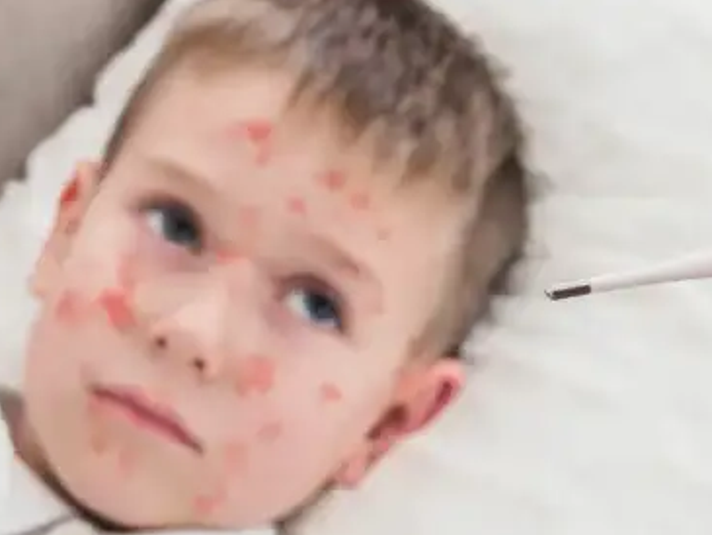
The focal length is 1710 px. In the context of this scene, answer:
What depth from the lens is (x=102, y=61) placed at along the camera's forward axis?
3.19 ft

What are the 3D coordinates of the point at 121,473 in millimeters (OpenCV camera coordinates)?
(-105, 94, 801)

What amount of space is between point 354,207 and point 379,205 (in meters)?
0.01

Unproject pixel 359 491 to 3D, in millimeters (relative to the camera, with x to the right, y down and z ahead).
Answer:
(2, 109, 842)

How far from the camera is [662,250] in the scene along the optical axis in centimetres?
85

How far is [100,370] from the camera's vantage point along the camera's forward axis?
798 millimetres

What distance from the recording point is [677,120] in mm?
869

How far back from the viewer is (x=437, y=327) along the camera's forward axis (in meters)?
0.84

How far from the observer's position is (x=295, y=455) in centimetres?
81

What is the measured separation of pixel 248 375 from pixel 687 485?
0.21 m

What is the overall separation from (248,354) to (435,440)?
114 mm

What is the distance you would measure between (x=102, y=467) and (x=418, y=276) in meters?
0.17

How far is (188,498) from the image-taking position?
80 centimetres

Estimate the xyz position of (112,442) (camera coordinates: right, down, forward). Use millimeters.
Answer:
(-109, 79, 798)

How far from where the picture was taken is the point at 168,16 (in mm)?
943

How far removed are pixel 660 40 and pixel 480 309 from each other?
0.55 ft

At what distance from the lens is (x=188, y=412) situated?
2.60 feet

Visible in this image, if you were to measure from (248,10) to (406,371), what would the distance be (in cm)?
19
